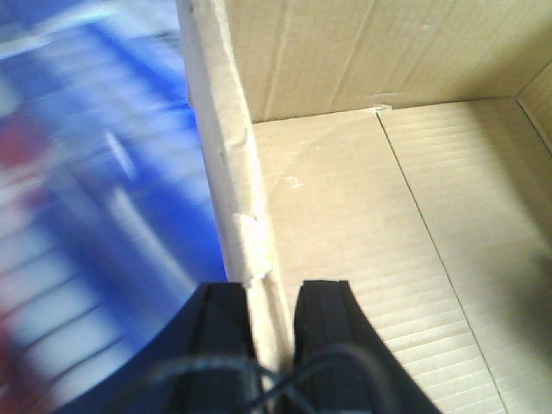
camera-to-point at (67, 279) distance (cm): 35.2
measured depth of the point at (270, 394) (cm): 7.7
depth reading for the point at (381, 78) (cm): 32.3
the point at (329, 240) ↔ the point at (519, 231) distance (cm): 15.5
